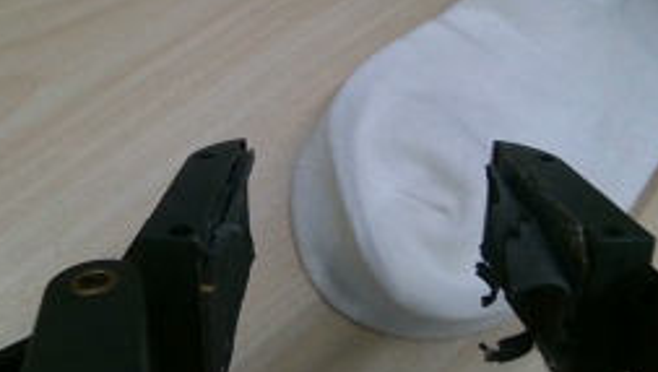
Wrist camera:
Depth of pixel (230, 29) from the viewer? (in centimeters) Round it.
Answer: 18 centimeters
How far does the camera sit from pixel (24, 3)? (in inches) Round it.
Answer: 7 inches
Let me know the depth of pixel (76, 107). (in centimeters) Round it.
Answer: 16 centimeters
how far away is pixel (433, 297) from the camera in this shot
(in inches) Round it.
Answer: 5 inches
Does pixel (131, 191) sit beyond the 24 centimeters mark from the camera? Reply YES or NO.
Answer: NO
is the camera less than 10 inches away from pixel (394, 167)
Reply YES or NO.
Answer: YES
